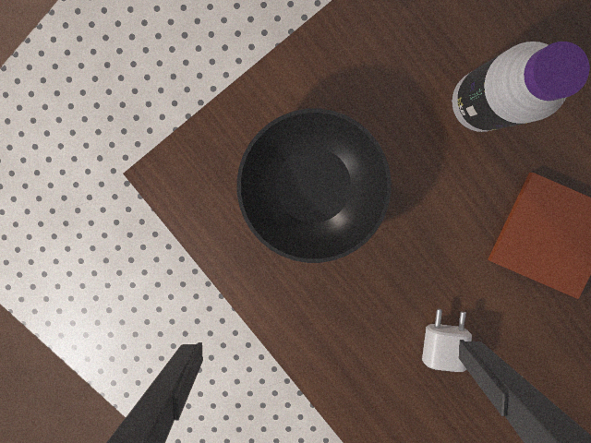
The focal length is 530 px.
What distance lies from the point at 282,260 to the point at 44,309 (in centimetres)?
20.6

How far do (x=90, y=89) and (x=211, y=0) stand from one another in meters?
0.12

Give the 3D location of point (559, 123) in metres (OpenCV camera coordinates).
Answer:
(0.208, -0.078, 0.414)

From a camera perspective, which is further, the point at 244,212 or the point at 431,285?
the point at 431,285

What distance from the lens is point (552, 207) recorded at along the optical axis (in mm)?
414

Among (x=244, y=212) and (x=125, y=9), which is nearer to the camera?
(x=244, y=212)

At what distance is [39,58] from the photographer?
42.3 cm

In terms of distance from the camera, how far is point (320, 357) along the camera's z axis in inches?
17.28

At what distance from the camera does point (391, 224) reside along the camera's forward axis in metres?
0.43

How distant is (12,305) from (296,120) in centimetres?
28.6

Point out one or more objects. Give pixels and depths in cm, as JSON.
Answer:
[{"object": "charger", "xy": [444, 344], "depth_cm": 40.8}, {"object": "bowl", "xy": [313, 185], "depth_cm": 42.1}, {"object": "tile", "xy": [548, 236], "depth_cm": 41.6}, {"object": "bottle", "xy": [520, 85], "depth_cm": 30.5}]

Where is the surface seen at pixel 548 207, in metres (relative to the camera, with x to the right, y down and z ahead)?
(0.199, -0.011, 0.414)

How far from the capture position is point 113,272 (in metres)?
0.44

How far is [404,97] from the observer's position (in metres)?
0.42

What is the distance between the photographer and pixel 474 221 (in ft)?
1.39

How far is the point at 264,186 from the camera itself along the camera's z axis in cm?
41.5

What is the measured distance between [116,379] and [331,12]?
35.1 centimetres
